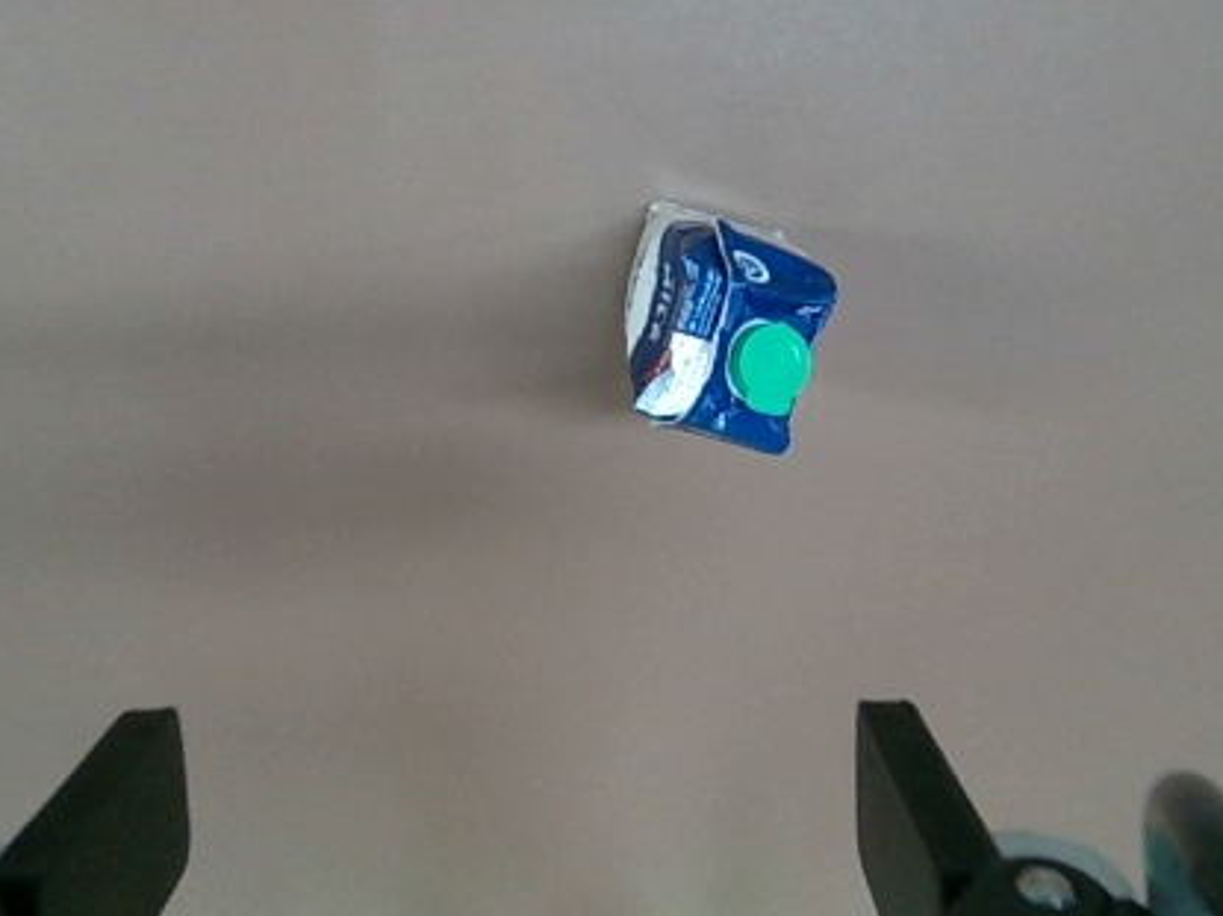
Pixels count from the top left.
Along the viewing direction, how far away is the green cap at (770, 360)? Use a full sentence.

Relative to the camera, the green cap at (770, 360) sits at a depth of 43.9 cm.

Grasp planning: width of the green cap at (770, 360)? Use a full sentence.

The green cap at (770, 360) has a width of 3.1 cm.

